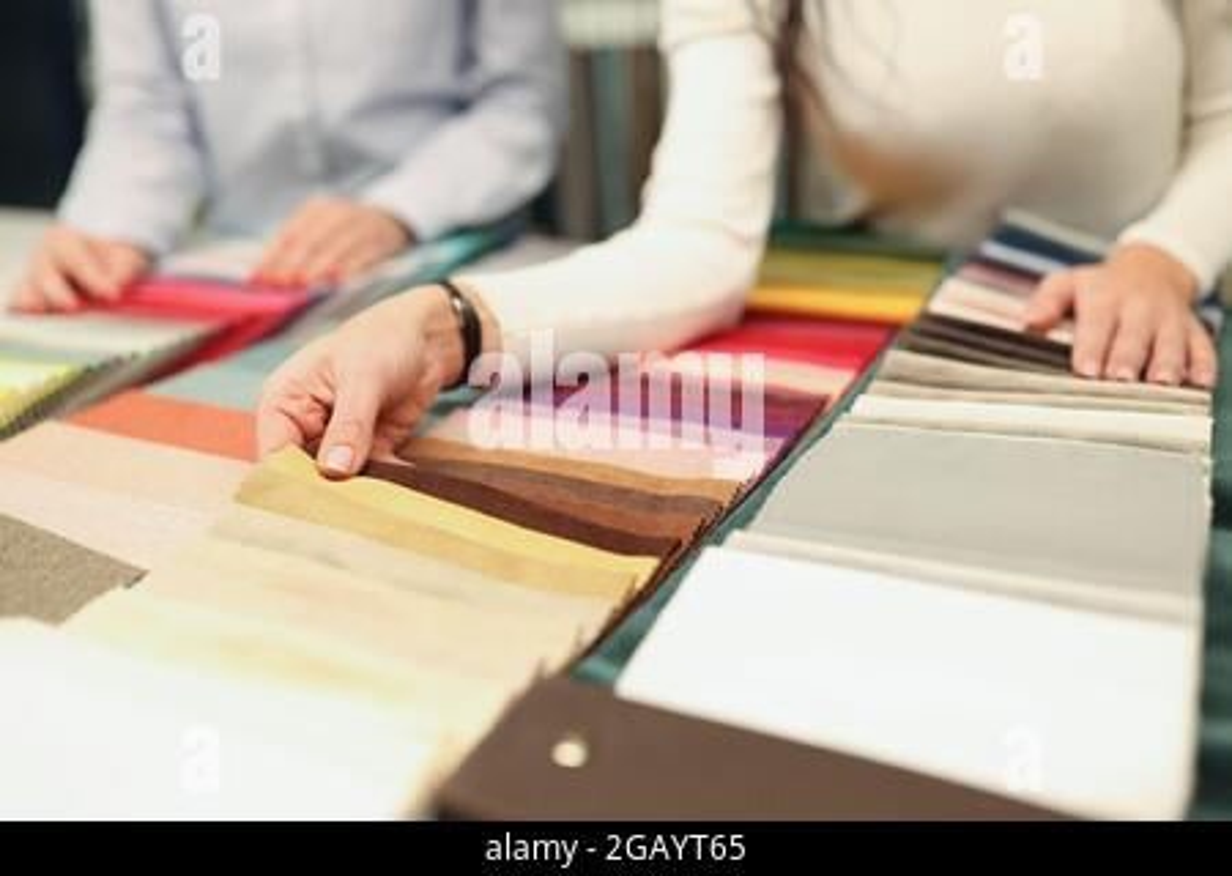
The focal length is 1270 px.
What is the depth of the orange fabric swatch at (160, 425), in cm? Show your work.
Opposite edges: (67, 418), (253, 456)
True span ≈ 10.5 cm
Apparent span = √((253 − 67)² + (456 − 418)²) = 190 px
Distance = focal length × true span ÷ apparent span = 1270 × 10.5 ÷ 190 = 70.2 cm
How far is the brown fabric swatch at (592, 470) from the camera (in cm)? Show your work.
Opposite edges: (403, 462), (741, 485)
True span ≈ 16.7 cm
Apparent span = √((741 − 403)² + (485 − 462)²) = 339 px
Distance = focal length × true span ÷ apparent span = 1270 × 16.7 ÷ 339 = 62.6 cm
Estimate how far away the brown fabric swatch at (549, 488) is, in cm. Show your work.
Opposite edges: (404, 456), (724, 504)
True span ≈ 15.4 cm
Apparent span = √((724 − 404)² + (504 − 456)²) = 324 px
Distance = focal length × true span ÷ apparent span = 1270 × 15.4 ÷ 324 = 60.4 cm
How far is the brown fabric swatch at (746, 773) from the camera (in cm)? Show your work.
Opposite edges: (441, 812), (1054, 812)
True span ≈ 19.0 cm
Apparent span = 1054 − 441 = 613 px
Distance = focal length × true span ÷ apparent span = 1270 × 19.0 ÷ 613 = 39.4 cm
